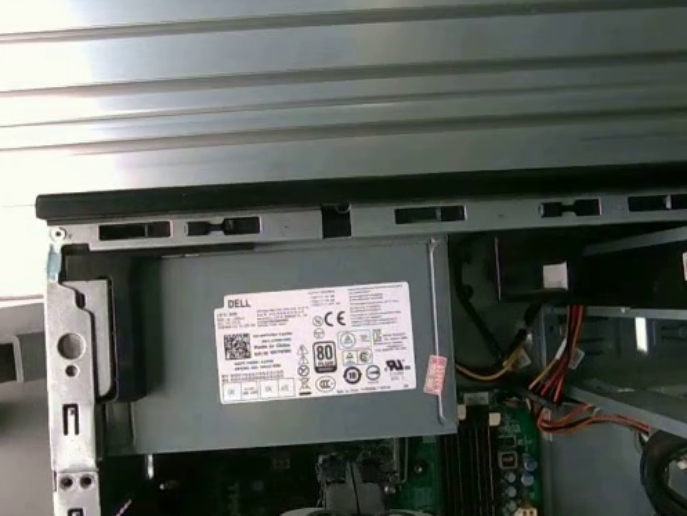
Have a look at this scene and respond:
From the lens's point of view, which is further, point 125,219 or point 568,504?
point 568,504

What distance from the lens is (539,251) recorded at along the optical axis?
0.745 ft

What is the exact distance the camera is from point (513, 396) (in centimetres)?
35.4

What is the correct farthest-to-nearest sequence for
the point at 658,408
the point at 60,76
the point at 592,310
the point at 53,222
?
the point at 60,76 → the point at 592,310 → the point at 658,408 → the point at 53,222

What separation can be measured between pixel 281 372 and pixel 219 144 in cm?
21.1

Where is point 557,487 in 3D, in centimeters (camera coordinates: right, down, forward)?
(14.6, 15.6, 37.1)

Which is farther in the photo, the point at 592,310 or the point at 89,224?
the point at 592,310

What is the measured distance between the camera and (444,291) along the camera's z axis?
22.0 cm

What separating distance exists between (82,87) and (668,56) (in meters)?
0.409

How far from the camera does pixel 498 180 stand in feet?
0.700

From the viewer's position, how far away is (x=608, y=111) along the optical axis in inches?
15.58

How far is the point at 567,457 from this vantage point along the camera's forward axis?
0.371m

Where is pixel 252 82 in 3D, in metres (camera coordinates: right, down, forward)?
(-0.063, -0.120, 0.378)

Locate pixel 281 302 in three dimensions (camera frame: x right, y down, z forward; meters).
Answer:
(-0.025, 0.017, 0.214)

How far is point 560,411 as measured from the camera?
353 mm

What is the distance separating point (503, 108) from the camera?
1.279 ft

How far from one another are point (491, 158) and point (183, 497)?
11.91 inches

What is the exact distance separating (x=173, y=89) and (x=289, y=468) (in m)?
0.264

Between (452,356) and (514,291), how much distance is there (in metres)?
0.037

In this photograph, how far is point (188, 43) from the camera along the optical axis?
37.7 centimetres

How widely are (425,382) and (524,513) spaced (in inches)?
7.61

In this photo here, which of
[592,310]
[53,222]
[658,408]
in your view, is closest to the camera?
[53,222]

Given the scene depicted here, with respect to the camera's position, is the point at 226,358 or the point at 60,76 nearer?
the point at 226,358
